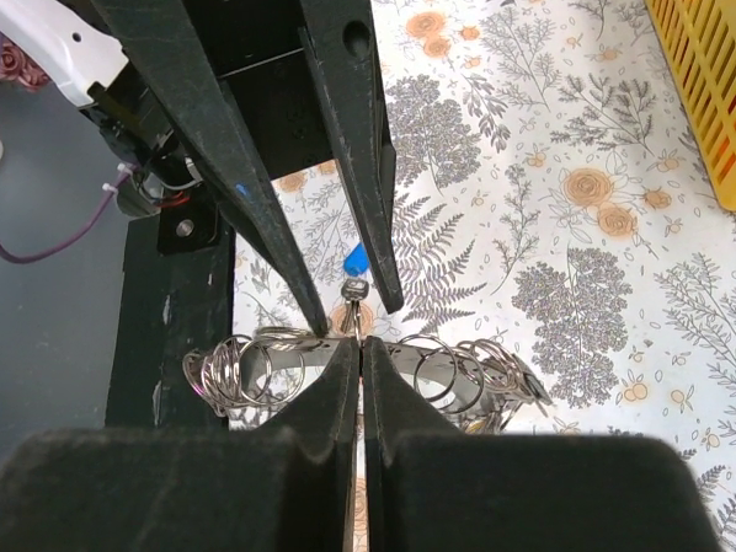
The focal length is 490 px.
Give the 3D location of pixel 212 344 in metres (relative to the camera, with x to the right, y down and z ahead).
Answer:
(-0.144, 0.064, 0.446)

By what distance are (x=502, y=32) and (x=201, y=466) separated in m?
0.585

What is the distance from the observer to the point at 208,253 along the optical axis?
1.625ft

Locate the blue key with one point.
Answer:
(357,256)

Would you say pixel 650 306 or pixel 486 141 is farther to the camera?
pixel 486 141

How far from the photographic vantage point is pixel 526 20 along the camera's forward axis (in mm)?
523

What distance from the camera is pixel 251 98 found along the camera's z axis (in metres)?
0.165

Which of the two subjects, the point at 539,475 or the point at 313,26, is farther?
the point at 313,26

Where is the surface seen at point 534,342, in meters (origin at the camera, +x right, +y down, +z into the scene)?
(0.131, 0.052, 0.377)

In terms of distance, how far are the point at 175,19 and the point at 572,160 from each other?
1.283 ft

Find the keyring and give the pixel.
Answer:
(465, 371)

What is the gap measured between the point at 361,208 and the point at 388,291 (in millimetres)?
27

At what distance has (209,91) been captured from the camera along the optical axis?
0.134 metres

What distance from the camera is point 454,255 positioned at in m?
0.425

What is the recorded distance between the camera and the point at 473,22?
541 millimetres

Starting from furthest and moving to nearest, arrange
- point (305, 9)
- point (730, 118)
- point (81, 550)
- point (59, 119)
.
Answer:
1. point (59, 119)
2. point (730, 118)
3. point (305, 9)
4. point (81, 550)

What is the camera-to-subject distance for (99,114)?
16.24 inches

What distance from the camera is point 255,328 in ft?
1.445

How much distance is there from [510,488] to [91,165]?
0.685m
